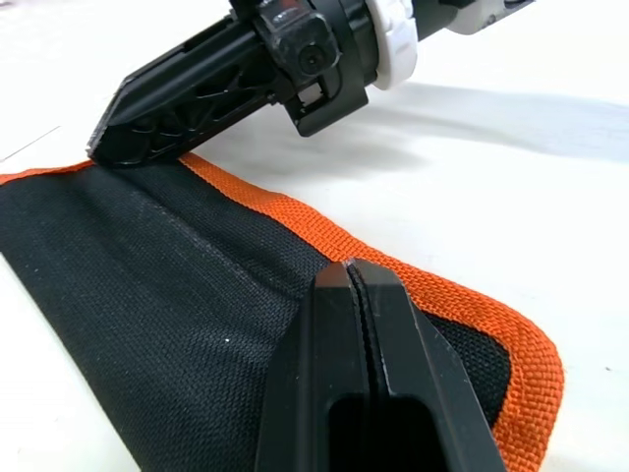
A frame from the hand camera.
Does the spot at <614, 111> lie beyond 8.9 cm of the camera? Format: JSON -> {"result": true}
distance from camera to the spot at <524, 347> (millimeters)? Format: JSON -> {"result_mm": 84}
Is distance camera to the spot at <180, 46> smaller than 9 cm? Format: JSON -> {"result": false}
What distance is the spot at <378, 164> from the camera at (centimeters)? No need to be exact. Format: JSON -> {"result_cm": 15}
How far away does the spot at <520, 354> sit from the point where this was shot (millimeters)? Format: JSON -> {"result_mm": 82}
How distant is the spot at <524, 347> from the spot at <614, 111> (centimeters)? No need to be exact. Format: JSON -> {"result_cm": 14}
